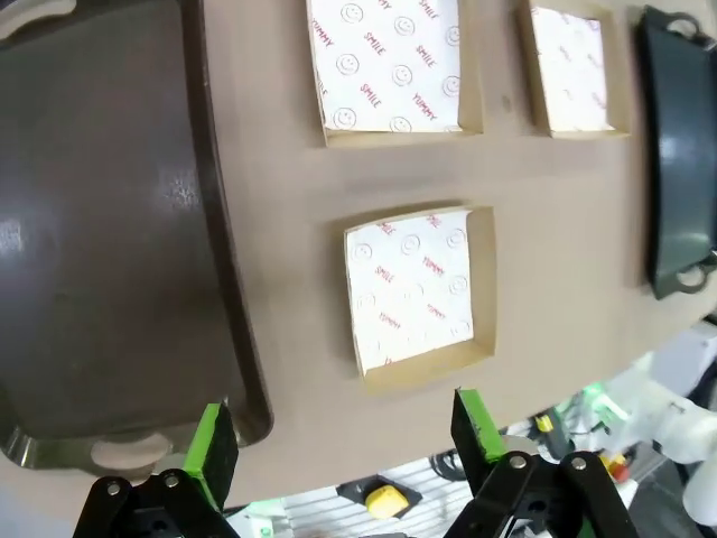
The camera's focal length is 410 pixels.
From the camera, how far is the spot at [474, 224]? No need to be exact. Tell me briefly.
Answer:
343 millimeters from the camera.
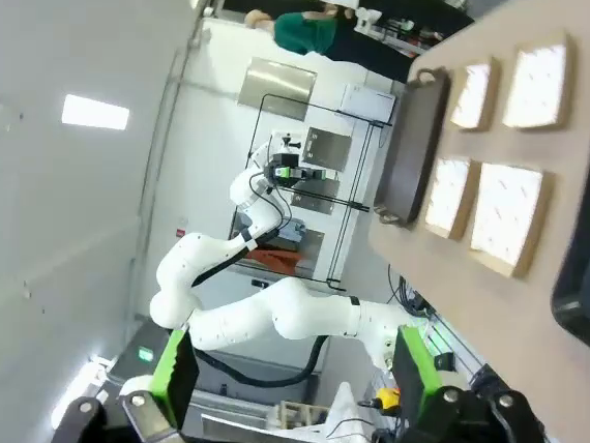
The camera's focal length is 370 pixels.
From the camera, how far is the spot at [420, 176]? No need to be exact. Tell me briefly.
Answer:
789 millimeters from the camera.
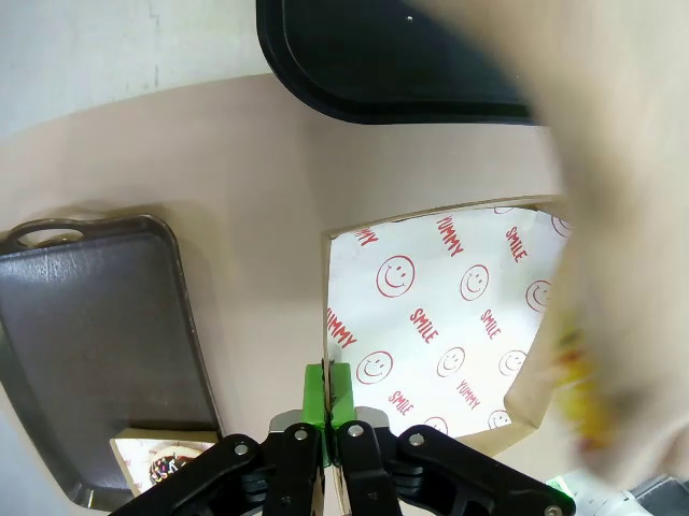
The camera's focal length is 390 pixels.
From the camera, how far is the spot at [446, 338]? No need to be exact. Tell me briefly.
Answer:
165 millimeters from the camera.
